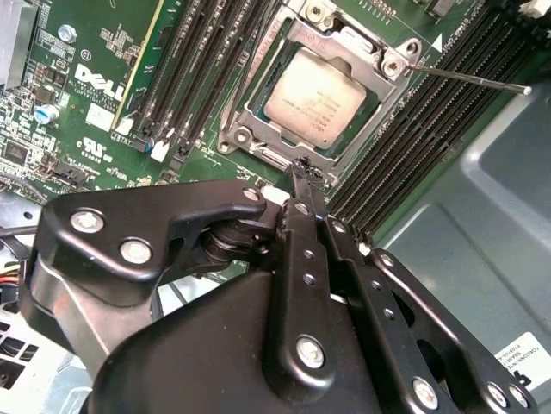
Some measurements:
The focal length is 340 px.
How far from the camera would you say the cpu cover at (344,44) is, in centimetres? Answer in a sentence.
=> The distance between the lens and the cpu cover at (344,44) is 15.8 cm.
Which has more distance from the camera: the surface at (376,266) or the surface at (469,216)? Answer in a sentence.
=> In terms of distance to the camera, between the surface at (469,216) and the surface at (376,266) the larger belongs to the surface at (469,216).
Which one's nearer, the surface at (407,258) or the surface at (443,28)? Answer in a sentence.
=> Checking the surface at (407,258) against the surface at (443,28), the one with less depth is the surface at (443,28).
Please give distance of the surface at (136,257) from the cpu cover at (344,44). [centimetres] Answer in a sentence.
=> Going straight from the surface at (136,257) to the cpu cover at (344,44) covers 13.8 cm.
